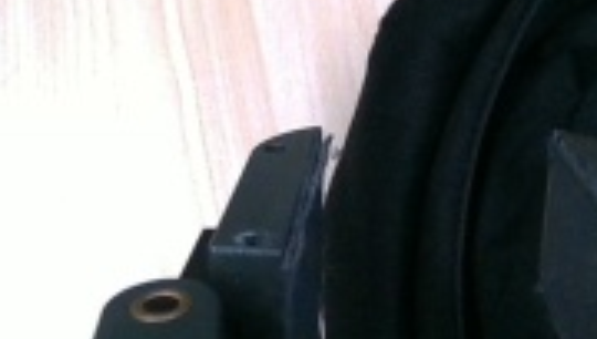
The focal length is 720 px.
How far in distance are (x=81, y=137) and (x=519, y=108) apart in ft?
0.415

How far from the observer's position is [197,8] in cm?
23.5

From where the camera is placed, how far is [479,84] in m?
0.160

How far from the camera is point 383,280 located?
16.2cm

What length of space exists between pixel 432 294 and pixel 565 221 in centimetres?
6.5

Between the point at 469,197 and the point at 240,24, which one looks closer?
the point at 469,197

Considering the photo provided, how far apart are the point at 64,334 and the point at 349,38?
0.118 metres

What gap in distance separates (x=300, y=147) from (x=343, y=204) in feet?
0.274

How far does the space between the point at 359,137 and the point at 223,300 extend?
0.111 meters

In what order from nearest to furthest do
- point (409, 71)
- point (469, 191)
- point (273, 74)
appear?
point (469, 191), point (409, 71), point (273, 74)

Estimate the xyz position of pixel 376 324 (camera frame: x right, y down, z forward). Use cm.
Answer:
(1.8, 3.4, 16.2)

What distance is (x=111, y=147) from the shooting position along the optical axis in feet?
0.709

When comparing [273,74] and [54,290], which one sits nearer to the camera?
[54,290]

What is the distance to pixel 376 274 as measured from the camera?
6.45 inches

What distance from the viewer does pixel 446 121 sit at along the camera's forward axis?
166 millimetres

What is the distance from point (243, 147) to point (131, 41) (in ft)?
0.173

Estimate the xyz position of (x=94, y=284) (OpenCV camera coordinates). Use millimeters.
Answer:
(-54, 30, 200)

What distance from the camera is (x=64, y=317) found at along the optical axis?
197mm

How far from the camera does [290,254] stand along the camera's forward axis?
0.075 metres

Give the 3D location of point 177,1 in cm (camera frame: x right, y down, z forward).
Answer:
(-3.9, -5.5, 23.6)

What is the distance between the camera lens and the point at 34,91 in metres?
0.226

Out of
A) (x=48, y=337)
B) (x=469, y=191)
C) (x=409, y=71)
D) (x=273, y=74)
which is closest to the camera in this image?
(x=469, y=191)

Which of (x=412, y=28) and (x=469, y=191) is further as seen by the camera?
(x=412, y=28)
